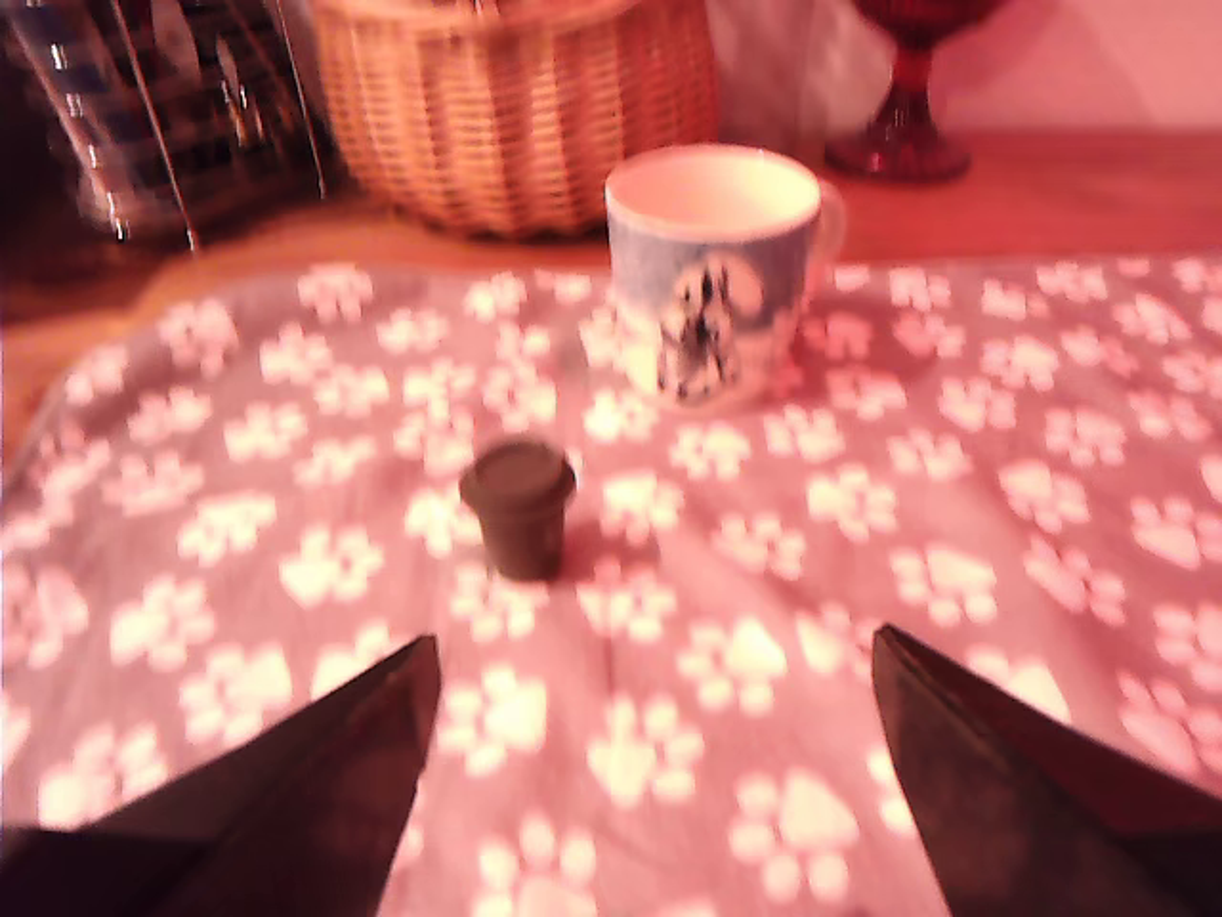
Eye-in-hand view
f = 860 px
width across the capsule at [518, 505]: 3 cm
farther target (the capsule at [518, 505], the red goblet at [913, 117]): the red goblet
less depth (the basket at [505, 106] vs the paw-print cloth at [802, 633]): the paw-print cloth
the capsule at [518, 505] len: 5 cm
